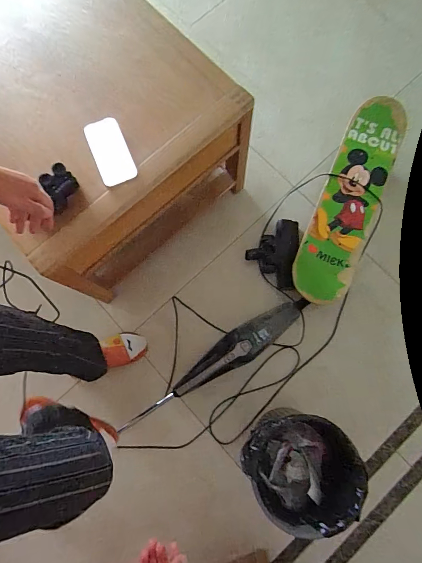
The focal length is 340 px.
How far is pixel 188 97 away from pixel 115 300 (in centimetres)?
68.3

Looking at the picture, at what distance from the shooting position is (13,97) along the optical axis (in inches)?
34.56

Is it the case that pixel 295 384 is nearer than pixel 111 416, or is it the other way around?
pixel 111 416

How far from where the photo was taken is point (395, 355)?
1134 mm

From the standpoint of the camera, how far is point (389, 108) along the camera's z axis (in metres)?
1.201

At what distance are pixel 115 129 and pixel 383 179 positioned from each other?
0.895 m

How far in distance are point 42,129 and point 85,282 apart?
0.406 meters

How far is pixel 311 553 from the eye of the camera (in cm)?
103.8

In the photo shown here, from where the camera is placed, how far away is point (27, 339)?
67.6cm

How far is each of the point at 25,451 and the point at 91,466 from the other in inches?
3.80

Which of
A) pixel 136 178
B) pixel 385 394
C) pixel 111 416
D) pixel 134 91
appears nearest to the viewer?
pixel 136 178

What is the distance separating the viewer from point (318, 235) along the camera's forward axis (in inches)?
44.83

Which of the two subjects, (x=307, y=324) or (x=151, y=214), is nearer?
(x=151, y=214)

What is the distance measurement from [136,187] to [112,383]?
0.619 m

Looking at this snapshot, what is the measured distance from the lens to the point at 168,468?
109.9 cm

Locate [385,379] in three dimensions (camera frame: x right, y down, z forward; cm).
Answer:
(57.7, 32.3, 112.8)

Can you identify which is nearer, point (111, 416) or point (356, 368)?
point (111, 416)

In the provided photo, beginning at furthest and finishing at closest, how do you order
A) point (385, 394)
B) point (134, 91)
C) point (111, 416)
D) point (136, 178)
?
point (385, 394) → point (111, 416) → point (134, 91) → point (136, 178)

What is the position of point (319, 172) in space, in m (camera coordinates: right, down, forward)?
(0.371, -0.373, 1.167)

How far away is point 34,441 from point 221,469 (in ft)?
2.439

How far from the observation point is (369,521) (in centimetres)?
102.1

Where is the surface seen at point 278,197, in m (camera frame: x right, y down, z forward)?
(0.235, -0.292, 1.180)

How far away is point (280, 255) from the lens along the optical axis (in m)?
1.167
